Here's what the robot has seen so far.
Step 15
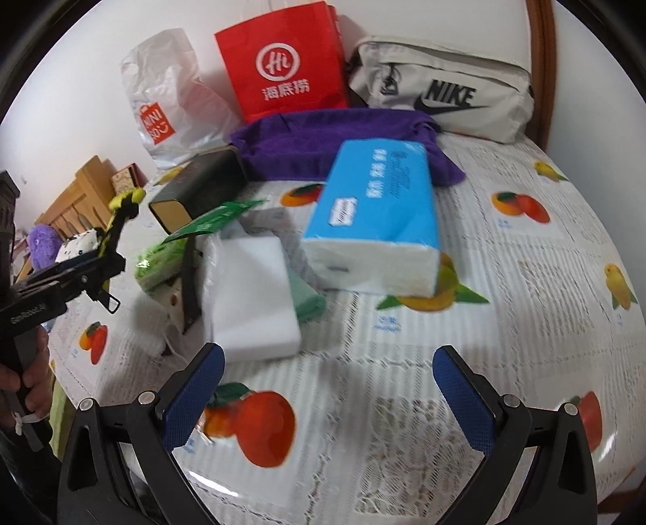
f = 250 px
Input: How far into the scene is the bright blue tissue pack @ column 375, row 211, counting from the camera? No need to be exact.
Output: The bright blue tissue pack @ column 375, row 211 lies at roughly 16cm from the camera.
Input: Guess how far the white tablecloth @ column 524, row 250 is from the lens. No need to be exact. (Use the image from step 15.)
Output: The distance from the camera to the white tablecloth @ column 524, row 250 is 18cm.
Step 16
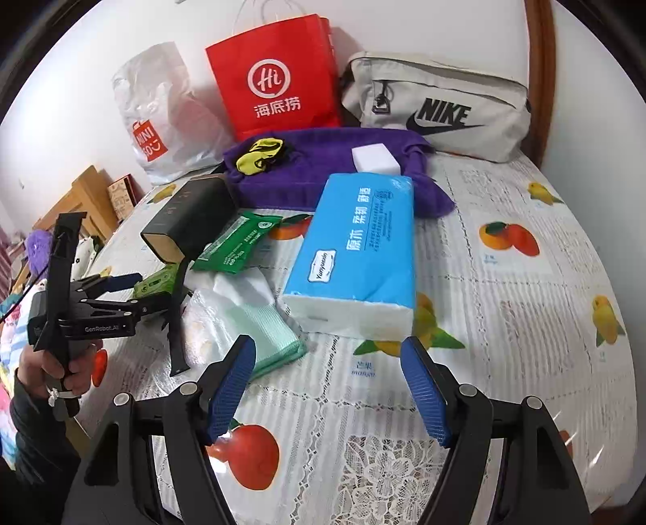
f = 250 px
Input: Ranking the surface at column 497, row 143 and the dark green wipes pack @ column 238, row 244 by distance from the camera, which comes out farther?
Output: Ranking the surface at column 497, row 143 and the dark green wipes pack @ column 238, row 244 by depth, the farther comes out as the surface at column 497, row 143.
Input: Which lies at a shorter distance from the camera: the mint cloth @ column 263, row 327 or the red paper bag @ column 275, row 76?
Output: Of the mint cloth @ column 263, row 327 and the red paper bag @ column 275, row 76, nearest the camera position is the mint cloth.
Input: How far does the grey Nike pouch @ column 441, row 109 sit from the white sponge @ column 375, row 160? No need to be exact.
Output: A string stretched from the white sponge @ column 375, row 160 to the grey Nike pouch @ column 441, row 109 would measure 17cm.
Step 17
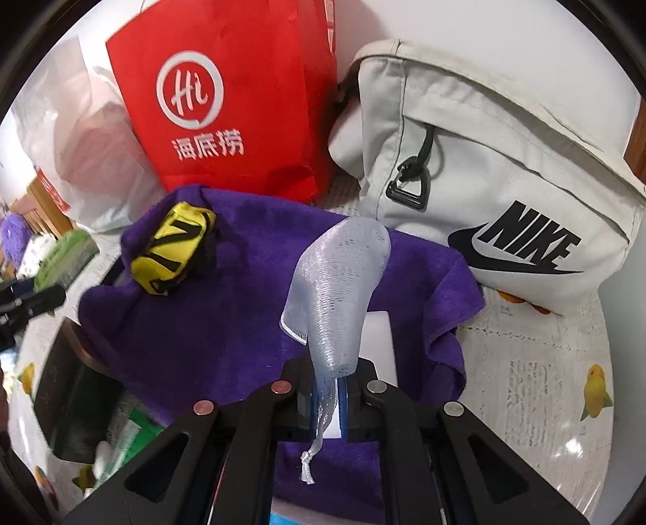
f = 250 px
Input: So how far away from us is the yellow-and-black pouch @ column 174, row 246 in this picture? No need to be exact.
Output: The yellow-and-black pouch @ column 174, row 246 sits 22cm from the camera.
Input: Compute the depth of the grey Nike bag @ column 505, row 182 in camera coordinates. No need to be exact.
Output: The grey Nike bag @ column 505, row 182 is at a depth of 13cm.
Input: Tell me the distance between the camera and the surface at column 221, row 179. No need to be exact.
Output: The estimated depth of the surface at column 221, row 179 from the camera is 25cm.
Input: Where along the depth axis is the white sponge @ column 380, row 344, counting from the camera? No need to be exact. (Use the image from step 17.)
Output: The distance from the camera to the white sponge @ column 380, row 344 is 15cm.
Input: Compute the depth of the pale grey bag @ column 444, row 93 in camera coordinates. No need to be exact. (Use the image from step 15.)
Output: Along the camera's viewing axis, the pale grey bag @ column 444, row 93 is 30cm out.
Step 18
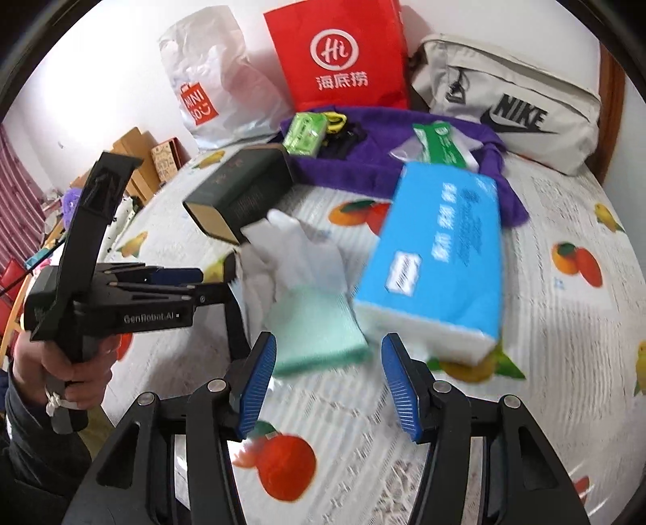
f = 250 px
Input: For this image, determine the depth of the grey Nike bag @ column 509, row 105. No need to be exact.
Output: Measured from the camera, the grey Nike bag @ column 509, row 105 is 23cm away.
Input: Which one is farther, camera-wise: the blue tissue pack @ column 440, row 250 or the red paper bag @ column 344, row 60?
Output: Comparing the blue tissue pack @ column 440, row 250 with the red paper bag @ column 344, row 60, the object at greater depth is the red paper bag.
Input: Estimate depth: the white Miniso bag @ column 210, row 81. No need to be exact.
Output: The distance from the camera to the white Miniso bag @ column 210, row 81 comes out to 32cm.
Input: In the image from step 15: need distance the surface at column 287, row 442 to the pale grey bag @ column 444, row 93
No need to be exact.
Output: A string stretched from the surface at column 287, row 442 to the pale grey bag @ column 444, row 93 would measure 50cm.
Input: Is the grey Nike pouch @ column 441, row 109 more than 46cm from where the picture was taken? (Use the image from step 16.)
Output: Nope.
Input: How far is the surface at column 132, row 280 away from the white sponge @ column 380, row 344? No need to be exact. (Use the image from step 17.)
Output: As the crow flies, the surface at column 132, row 280 to the white sponge @ column 380, row 344 is 25cm.
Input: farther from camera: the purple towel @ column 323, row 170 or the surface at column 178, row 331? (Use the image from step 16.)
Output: Between the purple towel @ column 323, row 170 and the surface at column 178, row 331, the object deeper in the scene is the purple towel @ column 323, row 170.
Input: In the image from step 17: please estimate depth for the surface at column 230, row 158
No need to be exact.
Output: The range from the camera to the surface at column 230, row 158 is 22cm.
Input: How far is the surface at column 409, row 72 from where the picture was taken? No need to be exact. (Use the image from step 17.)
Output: The surface at column 409, row 72 lies at roughly 12cm from the camera.
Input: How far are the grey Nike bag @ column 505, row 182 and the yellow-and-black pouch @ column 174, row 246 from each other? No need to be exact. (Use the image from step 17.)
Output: In the real scene, the grey Nike bag @ column 505, row 182 and the yellow-and-black pouch @ column 174, row 246 are separated by 29cm, point to point.
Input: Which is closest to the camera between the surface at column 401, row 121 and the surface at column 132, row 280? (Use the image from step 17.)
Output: Of the surface at column 401, row 121 and the surface at column 132, row 280, the camera is closer to the surface at column 401, row 121.
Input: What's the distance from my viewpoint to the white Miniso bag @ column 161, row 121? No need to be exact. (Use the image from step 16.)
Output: The z-distance from the camera to the white Miniso bag @ column 161, row 121 is 34cm.
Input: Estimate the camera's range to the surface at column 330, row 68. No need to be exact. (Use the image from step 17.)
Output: In camera coordinates, the surface at column 330, row 68 has a depth of 19cm.
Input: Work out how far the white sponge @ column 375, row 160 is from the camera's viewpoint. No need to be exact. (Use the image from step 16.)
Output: By my estimate, the white sponge @ column 375, row 160 is 30cm from the camera.
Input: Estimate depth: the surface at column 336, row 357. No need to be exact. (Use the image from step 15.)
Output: The distance between the lens and the surface at column 336, row 357 is 16cm.
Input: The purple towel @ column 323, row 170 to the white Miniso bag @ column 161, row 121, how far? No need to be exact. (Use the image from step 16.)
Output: Straight-line distance, the purple towel @ column 323, row 170 to the white Miniso bag @ column 161, row 121: 35cm.
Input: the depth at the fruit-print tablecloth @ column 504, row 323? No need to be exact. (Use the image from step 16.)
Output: By my estimate, the fruit-print tablecloth @ column 504, row 323 is 17cm from the camera.
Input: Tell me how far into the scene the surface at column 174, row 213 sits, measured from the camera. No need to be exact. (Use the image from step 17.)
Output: The camera depth at the surface at column 174, row 213 is 24cm.
